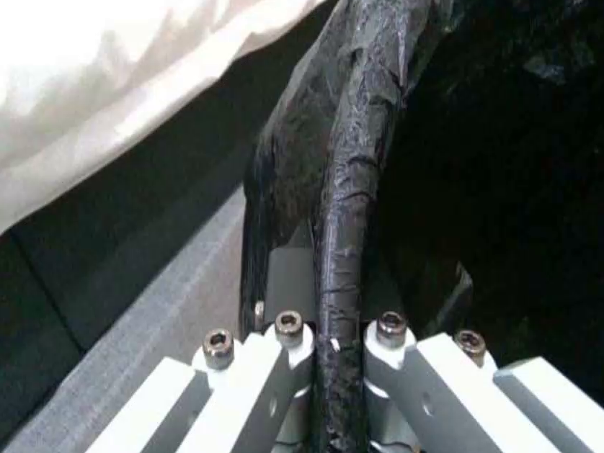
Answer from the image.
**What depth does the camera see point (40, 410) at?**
25.8 centimeters

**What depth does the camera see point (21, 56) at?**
16.8 centimeters

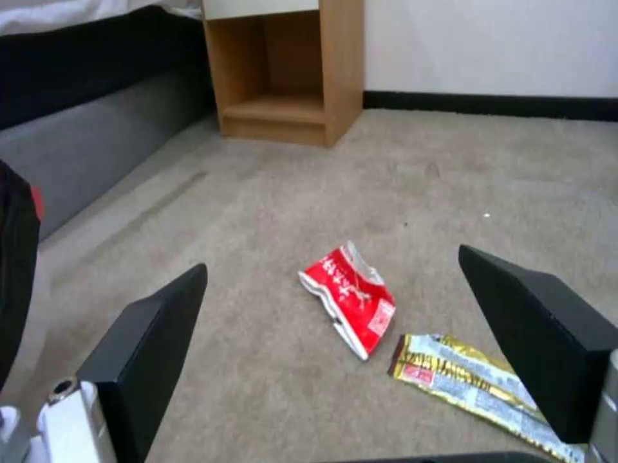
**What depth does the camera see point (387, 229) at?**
60.8 centimeters

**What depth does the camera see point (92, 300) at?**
53.9 centimeters

